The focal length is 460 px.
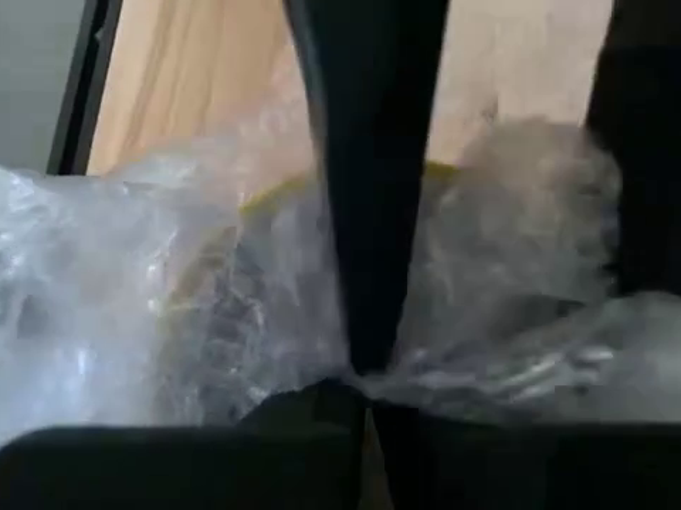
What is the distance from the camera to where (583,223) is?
75 millimetres

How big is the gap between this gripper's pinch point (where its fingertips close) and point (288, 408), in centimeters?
5.0

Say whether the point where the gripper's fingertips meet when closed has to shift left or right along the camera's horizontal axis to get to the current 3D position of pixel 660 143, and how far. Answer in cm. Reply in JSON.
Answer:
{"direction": "right", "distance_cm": 3.8}

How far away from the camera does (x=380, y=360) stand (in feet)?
0.252

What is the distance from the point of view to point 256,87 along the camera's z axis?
19.6 centimetres

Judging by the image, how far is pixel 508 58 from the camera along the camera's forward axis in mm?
196

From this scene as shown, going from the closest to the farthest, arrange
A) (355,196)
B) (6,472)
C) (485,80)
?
1. (6,472)
2. (355,196)
3. (485,80)

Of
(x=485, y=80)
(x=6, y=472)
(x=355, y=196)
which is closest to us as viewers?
(x=6, y=472)

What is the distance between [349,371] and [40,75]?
215 mm

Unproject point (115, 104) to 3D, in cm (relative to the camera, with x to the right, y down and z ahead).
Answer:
(-9.8, -6.6, 19.7)

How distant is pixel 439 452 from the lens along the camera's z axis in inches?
2.37

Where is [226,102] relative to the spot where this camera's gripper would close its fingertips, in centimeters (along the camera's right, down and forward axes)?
(-5.6, -8.4, 8.5)

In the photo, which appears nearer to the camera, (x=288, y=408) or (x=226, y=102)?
(x=288, y=408)

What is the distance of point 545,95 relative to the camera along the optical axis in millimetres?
191

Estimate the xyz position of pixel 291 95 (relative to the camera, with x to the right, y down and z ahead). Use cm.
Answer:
(-2.1, -6.7, 19.4)

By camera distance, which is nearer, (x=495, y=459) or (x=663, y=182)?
(x=495, y=459)

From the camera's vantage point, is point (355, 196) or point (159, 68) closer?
point (355, 196)

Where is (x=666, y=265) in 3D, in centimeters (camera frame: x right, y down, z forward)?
(4.8, 0.2, 6.9)

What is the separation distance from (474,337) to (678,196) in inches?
1.38

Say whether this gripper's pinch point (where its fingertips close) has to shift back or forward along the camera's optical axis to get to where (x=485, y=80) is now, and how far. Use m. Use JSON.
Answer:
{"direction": "forward", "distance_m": 0.084}

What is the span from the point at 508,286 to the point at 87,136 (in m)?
0.190

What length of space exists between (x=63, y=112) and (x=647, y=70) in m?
0.216

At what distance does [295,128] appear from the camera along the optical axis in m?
0.189

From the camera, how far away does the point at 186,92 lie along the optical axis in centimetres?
19.7

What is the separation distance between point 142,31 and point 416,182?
0.672ft

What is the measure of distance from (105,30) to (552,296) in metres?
0.222

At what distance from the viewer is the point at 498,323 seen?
7.6 centimetres
